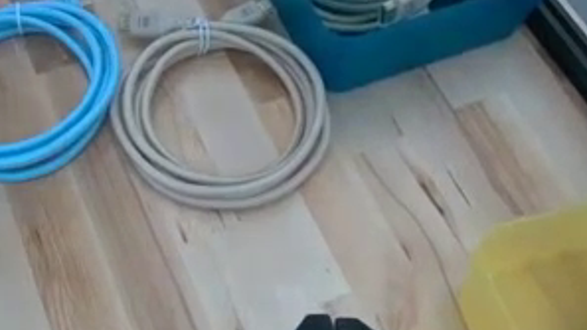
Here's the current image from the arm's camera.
Q1. Which has the larger depth value, the point at column 64, row 261 or the point at column 251, row 34?
[A] the point at column 64, row 261 [B] the point at column 251, row 34
A1. [B]

Q2. Depth to the point at column 491, row 184, please.
[A] 20.5 centimeters [B] 9.5 centimeters [C] 44.3 centimeters [D] 4.4 centimeters
A2. [C]

Q3. Which is nearer in depth, the point at column 194, row 305 or the point at column 412, row 161?
[A] the point at column 194, row 305 [B] the point at column 412, row 161
A3. [A]

Q4. Depth to the point at column 60, row 60, please.
[A] 46.9 centimeters [B] 72.0 centimeters
A4. [A]

Q5. From the camera, how far is the point at column 281, row 301?
[A] 140.9 centimeters [B] 38.8 centimeters [C] 74.0 centimeters [D] 20.4 centimeters
A5. [B]

Q6. Estimate the distance that separates the point at column 60, row 60 and the point at column 281, row 301.
[A] 38.1 centimeters [B] 24.1 centimeters
A6. [B]

